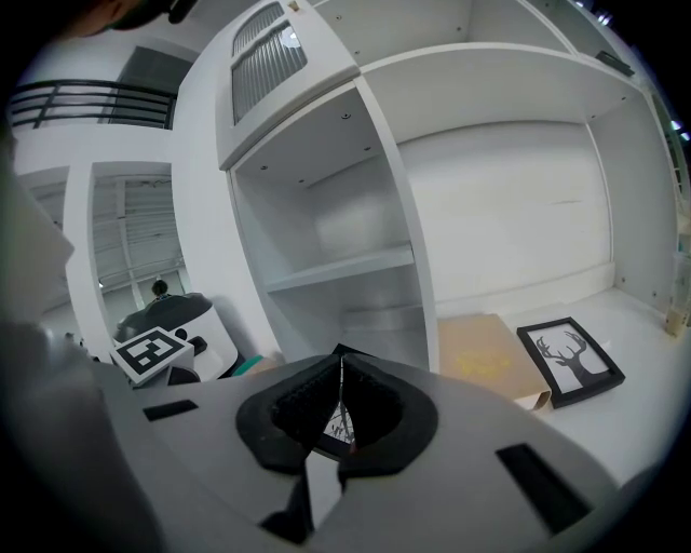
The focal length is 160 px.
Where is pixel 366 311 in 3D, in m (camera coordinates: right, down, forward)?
(0.068, 0.114, 0.490)

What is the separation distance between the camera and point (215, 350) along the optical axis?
0.613m

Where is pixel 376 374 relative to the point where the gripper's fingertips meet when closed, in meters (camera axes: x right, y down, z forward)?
(0.024, -0.001, -0.030)

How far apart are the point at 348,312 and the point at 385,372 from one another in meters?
0.448

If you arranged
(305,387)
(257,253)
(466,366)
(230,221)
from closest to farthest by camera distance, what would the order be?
(305,387) < (466,366) < (257,253) < (230,221)

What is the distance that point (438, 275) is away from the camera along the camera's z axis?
0.395 m

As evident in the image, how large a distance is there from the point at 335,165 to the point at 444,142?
0.288m

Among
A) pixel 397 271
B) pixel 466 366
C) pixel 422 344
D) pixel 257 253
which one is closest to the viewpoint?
pixel 466 366

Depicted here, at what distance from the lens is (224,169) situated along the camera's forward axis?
25.4 cm

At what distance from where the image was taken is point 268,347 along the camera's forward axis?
2.590ft

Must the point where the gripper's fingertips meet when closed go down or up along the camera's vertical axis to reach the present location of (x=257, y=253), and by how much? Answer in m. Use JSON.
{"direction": "up", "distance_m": 0.094}

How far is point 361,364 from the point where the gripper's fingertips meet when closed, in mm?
25

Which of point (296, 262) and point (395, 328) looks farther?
point (395, 328)

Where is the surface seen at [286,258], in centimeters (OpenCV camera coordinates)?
(-13.2, -3.6, 36.1)

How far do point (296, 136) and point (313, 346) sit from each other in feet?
1.453

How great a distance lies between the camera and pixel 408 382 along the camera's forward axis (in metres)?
0.066

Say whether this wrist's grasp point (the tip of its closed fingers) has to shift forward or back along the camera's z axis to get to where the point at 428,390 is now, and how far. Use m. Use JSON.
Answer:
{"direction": "back", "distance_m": 0.048}

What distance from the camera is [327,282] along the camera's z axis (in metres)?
0.496

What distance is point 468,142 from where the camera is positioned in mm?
280

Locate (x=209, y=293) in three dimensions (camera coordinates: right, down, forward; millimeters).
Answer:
(-941, 132, 954)

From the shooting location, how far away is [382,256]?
19.8 centimetres

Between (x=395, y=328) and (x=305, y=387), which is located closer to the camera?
(x=305, y=387)

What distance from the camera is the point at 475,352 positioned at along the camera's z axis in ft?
0.715

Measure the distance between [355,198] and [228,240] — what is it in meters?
0.689

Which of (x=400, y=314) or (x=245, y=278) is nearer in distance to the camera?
(x=400, y=314)

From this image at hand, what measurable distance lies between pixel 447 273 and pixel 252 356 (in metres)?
1.130

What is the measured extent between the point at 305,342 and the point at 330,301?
16.2cm
